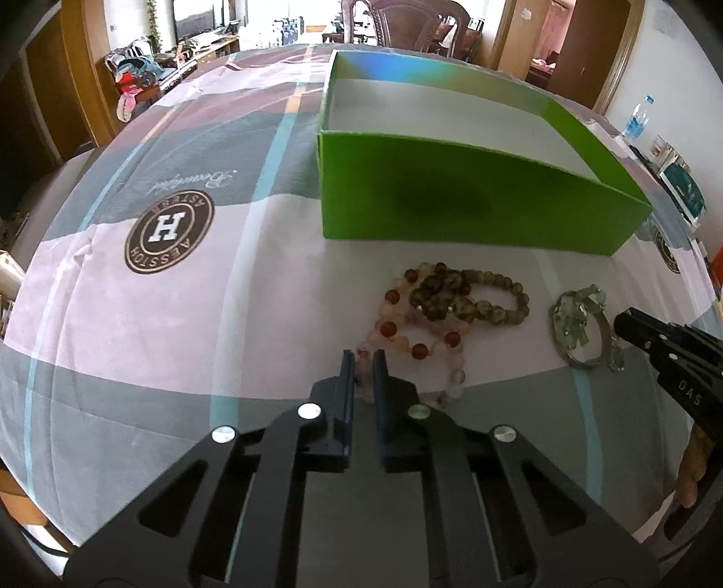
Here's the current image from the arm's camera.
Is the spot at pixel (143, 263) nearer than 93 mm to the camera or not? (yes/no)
no
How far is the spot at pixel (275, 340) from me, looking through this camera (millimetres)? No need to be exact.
134 mm.
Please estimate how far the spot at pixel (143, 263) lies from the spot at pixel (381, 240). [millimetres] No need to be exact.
It comes to 167 mm.
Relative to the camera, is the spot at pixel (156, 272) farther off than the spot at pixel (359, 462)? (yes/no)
yes
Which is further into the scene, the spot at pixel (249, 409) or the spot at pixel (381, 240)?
The spot at pixel (381, 240) is further.
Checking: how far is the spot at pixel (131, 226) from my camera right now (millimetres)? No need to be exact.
It's about 167 mm away.
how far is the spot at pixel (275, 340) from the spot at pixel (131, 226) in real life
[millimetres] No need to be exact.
They're about 169 mm apart.
